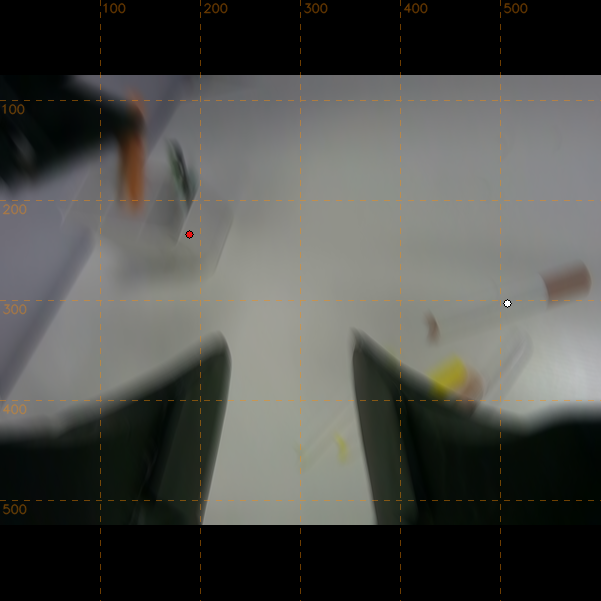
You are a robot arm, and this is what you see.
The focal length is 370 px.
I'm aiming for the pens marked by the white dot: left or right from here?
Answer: right
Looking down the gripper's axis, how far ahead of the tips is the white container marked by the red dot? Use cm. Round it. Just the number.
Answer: 27
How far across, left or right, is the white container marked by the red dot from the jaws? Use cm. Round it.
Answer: left by 13
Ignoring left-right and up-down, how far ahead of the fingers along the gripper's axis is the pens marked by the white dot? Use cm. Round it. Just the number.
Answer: 11
